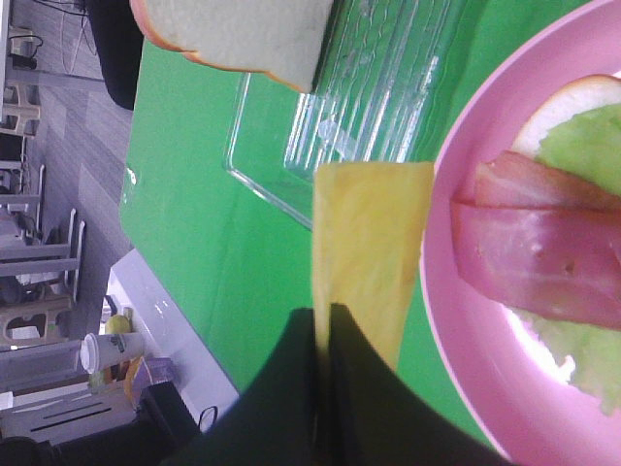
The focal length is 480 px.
**Question:** Taking depth into account, what's the distance between point [51, 212] and point [87, 360]?
**Answer:** 264.8 cm.

**Question:** Can you see whether point [87, 360] or point [51, 212] is farther from the camera?
**Answer:** Point [51, 212].

**Question:** dist point [502, 401] to point [338, 36]?
**Answer:** 24.3 cm.

